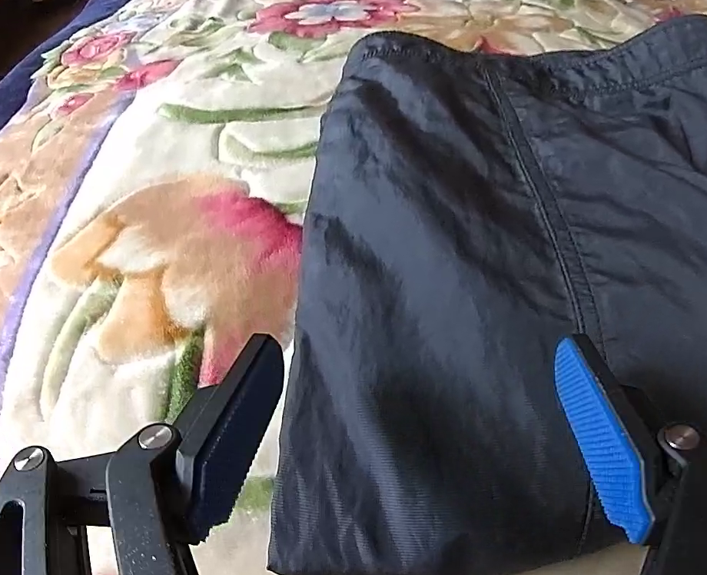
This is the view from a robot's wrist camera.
I want the one farther from the camera, the point at 696,516 or the point at 406,343. point at 406,343
Is the point at 307,373 less than 0.08 meters from the camera? No
What is the true 3D distance from the point at 452,280 to the point at 316,393, in m? 0.057
How far into the scene is the point at 599,313, counting from the camera, in m? 0.146
What is the depth value of the point at 316,393, in m? 0.136
Distance of the point at 696,516 relative to the point at 406,343, in m? 0.100
